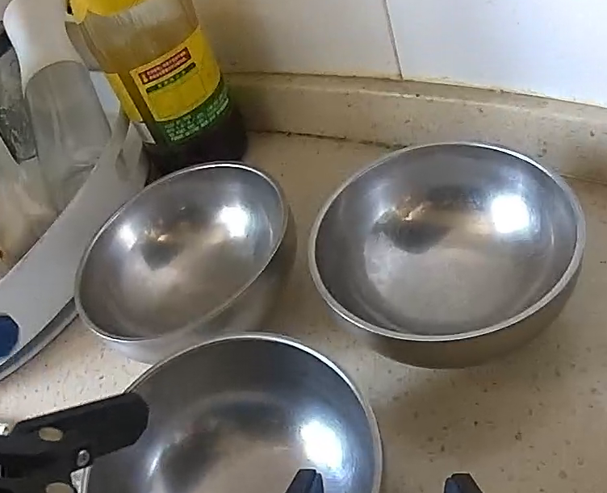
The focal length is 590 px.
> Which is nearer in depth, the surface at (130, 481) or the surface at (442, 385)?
The surface at (130, 481).
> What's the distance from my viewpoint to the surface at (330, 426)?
20.9 centimeters from the camera.
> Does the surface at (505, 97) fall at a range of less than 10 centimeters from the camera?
no
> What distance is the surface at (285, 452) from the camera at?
Close to 21.0 centimeters.
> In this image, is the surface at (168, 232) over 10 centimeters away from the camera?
yes
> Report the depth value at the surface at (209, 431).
The depth is 21.6 centimeters.
